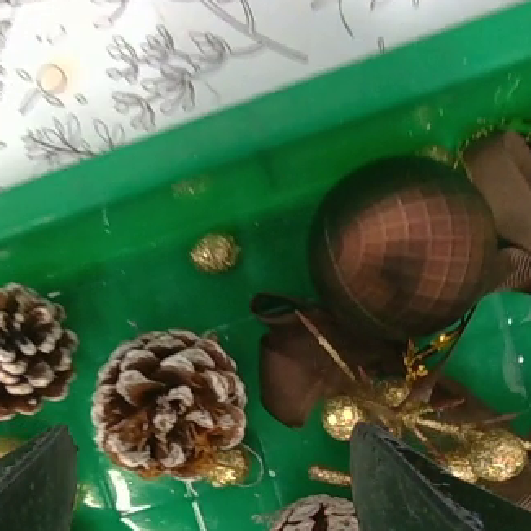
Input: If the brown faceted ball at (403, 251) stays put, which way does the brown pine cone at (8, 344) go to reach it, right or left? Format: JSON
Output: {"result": "right"}
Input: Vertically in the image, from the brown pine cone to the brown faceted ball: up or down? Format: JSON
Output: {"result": "up"}
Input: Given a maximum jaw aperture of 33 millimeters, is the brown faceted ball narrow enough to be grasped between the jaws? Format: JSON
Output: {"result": false}
